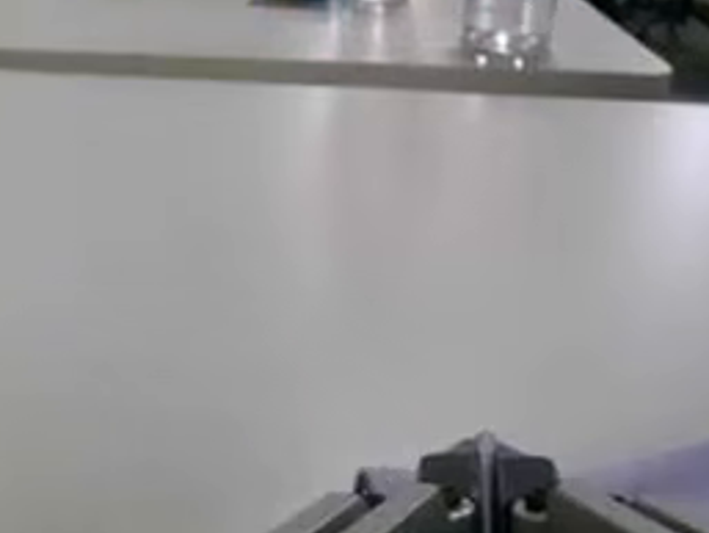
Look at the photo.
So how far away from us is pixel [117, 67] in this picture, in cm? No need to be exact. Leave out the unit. 62
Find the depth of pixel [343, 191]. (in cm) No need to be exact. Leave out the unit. 44
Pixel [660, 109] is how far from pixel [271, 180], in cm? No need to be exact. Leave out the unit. 28
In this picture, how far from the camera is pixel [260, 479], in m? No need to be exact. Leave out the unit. 0.27
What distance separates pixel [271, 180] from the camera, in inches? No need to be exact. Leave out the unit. 18
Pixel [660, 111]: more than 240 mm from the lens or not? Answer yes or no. Yes
